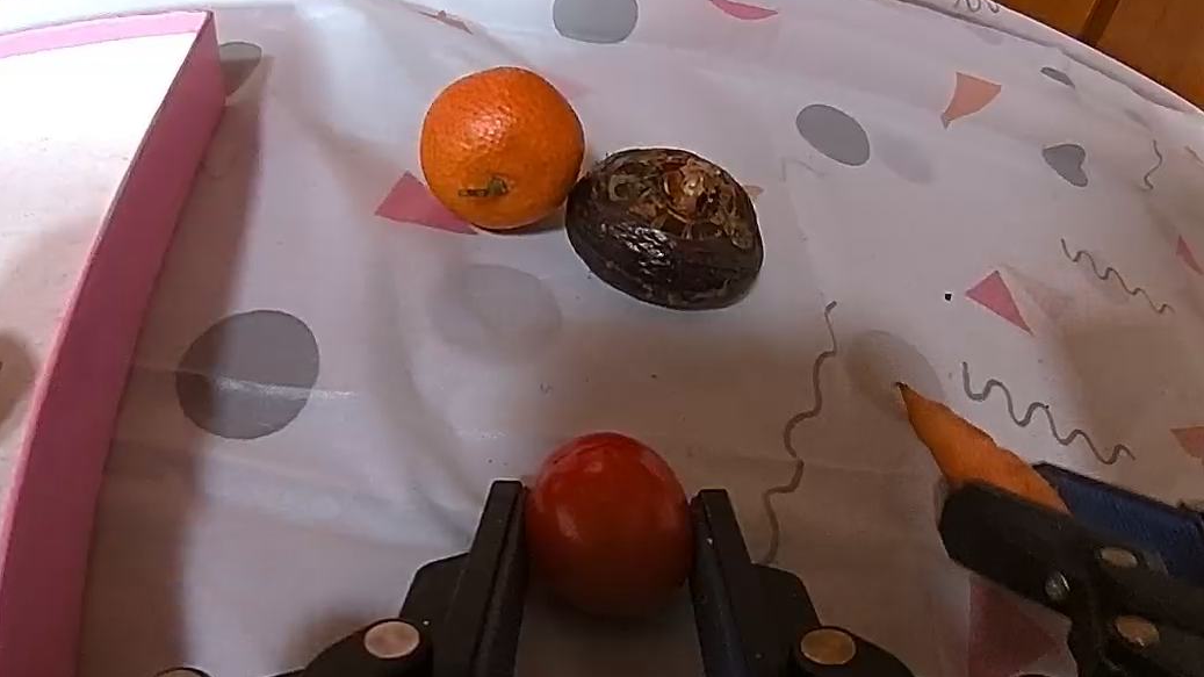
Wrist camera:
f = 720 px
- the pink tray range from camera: 4 inches.
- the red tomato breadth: 1 inch.
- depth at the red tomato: 4 inches.
